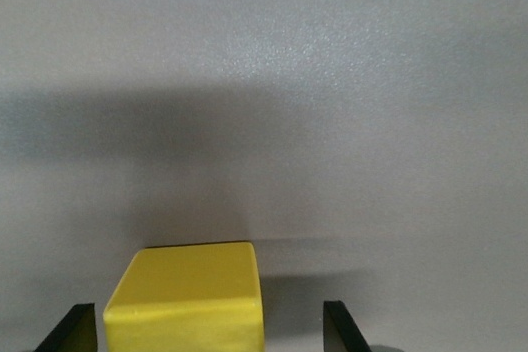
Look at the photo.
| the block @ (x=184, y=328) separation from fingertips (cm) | 4.7 |
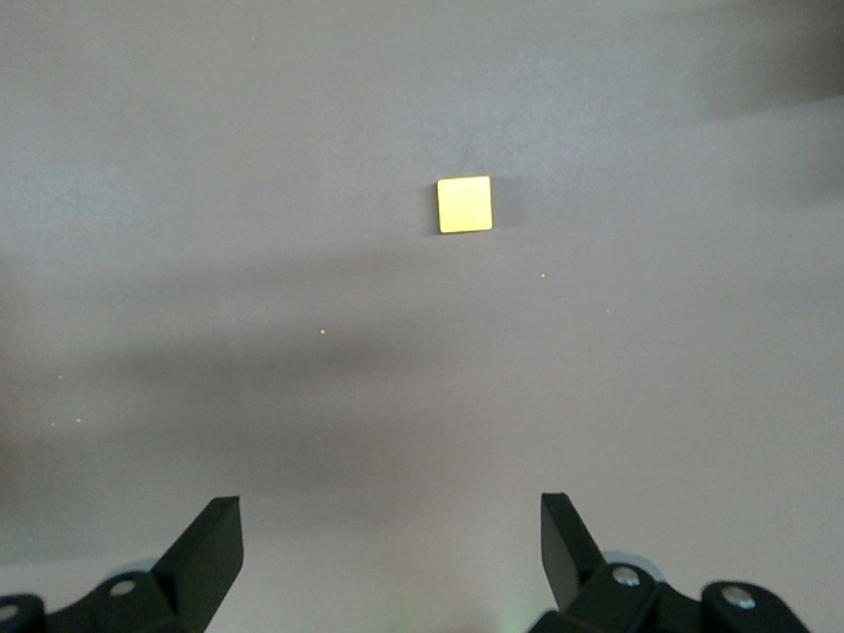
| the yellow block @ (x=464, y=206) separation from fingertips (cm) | 36.3 |
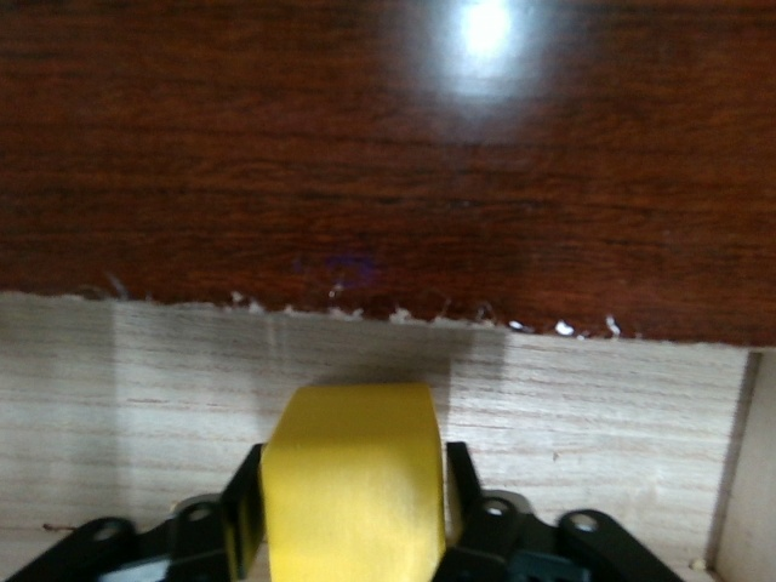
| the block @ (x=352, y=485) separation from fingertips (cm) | 4.0 |
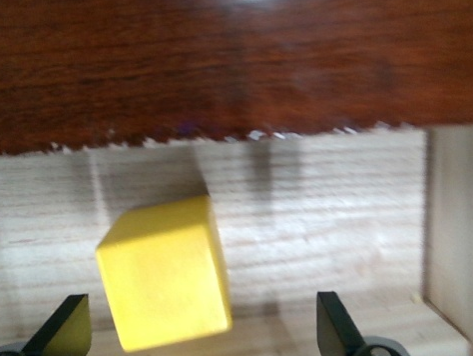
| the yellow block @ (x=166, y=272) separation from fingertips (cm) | 2.0 |
